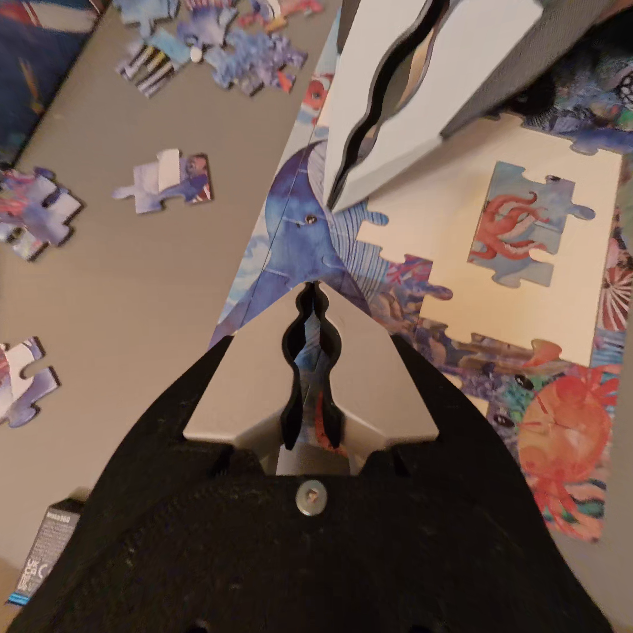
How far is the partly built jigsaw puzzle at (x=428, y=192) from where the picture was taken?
163 millimeters.
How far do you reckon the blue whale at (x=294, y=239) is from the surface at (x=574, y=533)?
210 millimeters.
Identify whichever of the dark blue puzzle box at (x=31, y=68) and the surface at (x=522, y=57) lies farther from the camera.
The dark blue puzzle box at (x=31, y=68).
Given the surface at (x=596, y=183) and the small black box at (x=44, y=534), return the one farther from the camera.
The surface at (x=596, y=183).
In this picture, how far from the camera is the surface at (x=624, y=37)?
178 millimeters.
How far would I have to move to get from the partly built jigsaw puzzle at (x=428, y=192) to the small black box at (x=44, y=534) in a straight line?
269 millimeters.
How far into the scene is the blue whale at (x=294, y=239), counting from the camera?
160 millimeters.
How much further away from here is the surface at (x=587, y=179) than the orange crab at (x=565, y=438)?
24 millimeters.
